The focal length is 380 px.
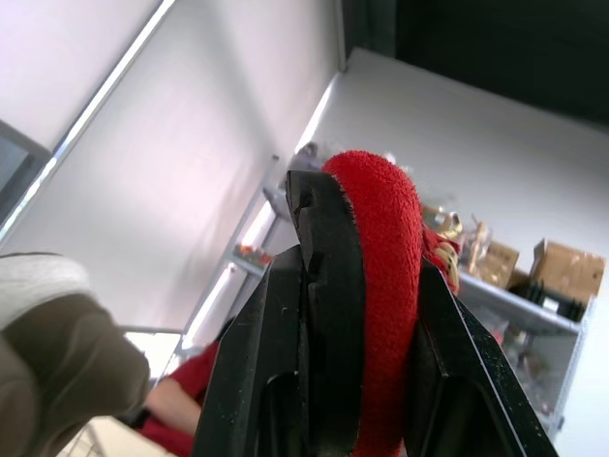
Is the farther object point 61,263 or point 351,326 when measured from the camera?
point 61,263

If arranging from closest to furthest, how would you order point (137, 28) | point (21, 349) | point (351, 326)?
point (351, 326), point (21, 349), point (137, 28)

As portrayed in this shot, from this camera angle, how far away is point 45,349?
0.597 feet

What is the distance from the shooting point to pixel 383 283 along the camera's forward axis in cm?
6.5

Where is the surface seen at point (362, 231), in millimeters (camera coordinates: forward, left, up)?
(69, -11, -1)

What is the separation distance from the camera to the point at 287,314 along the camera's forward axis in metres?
0.06

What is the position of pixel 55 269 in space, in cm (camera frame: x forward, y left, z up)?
(21.4, 14.0, -2.3)

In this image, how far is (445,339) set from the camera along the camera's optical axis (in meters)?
0.06

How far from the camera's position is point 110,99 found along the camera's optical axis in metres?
1.09

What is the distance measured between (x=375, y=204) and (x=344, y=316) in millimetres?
22

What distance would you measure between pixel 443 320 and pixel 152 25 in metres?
1.29

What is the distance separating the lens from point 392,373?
0.211ft

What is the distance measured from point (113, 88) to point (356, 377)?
1.23 metres

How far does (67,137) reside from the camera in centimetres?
100.6

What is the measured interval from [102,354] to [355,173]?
17.9 cm

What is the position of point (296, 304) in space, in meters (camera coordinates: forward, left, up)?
(0.066, 0.001, -0.013)

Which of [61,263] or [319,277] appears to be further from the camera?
[61,263]

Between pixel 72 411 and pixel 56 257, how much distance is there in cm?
9.1

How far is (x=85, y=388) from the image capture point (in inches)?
7.13

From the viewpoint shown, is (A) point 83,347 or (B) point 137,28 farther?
(B) point 137,28

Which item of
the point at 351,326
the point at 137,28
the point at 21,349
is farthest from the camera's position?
the point at 137,28

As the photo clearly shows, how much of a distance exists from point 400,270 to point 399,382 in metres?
0.02

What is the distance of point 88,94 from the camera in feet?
3.35
